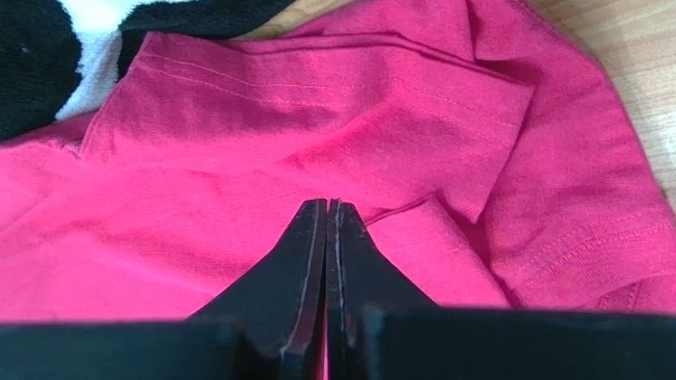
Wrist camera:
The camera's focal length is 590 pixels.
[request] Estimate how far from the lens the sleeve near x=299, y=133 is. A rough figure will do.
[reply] 9 inches.
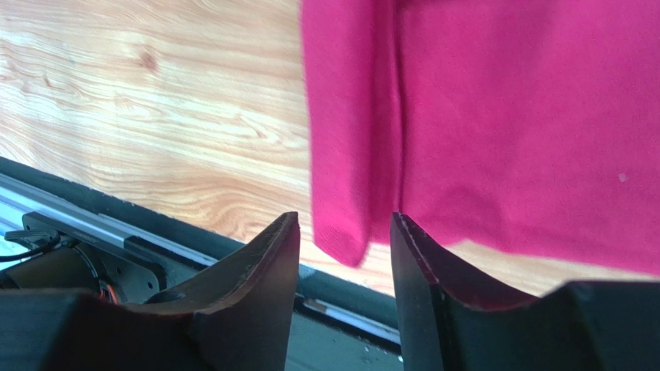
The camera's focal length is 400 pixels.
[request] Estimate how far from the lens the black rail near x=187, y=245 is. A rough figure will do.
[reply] 13 inches.
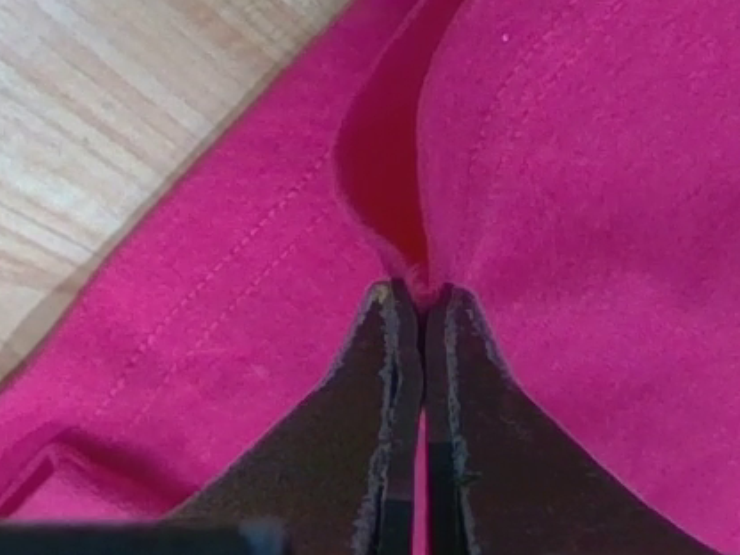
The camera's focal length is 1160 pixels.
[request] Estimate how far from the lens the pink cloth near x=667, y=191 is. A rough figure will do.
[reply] 8 inches.
